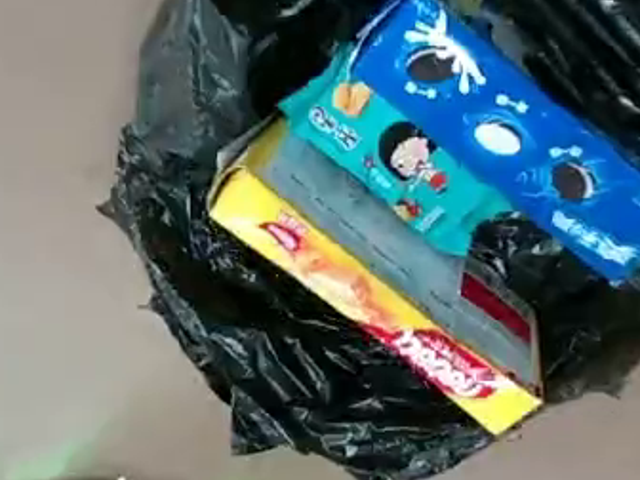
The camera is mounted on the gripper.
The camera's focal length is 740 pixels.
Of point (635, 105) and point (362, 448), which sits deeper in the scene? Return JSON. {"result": "point (362, 448)"}
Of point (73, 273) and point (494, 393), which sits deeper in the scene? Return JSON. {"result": "point (73, 273)"}
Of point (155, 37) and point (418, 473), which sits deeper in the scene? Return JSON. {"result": "point (418, 473)"}
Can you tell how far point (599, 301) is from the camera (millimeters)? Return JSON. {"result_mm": 413}
